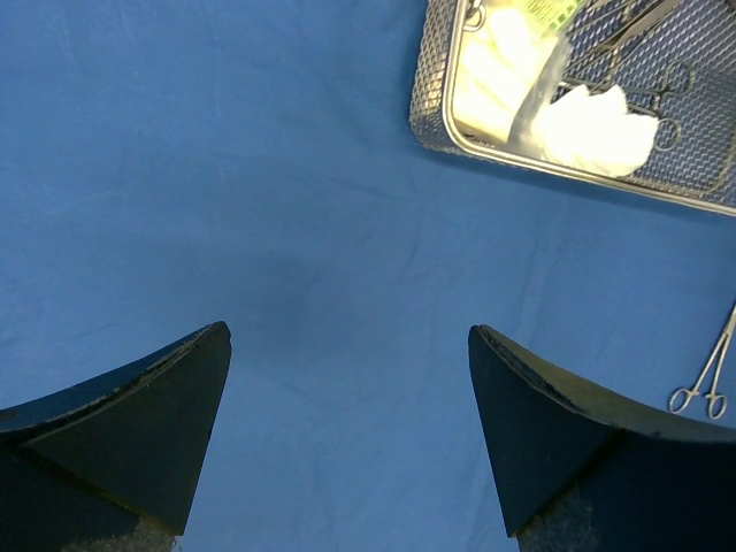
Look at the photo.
Depth to pixel 27,522, please. Measure in centimeters. About 6.4 cm
Pixel 23,397 — depth? Measure in centimeters. About 28.8 cm
Would you say pixel 393,108 sits under 40 cm away from the camera? Yes
Checking: how far is pixel 447,70 from my camera right now? Measure in centimeters. About 25.5 cm
Find the distance between pixel 558,340 and the camera. Measure in centimeters. About 40.5 cm
From the camera's point of view, is pixel 691,117 or pixel 165,213 farther away? Pixel 691,117
How far are pixel 165,213 and pixel 393,108 from each other? Measure in centimeters. About 16.9 cm
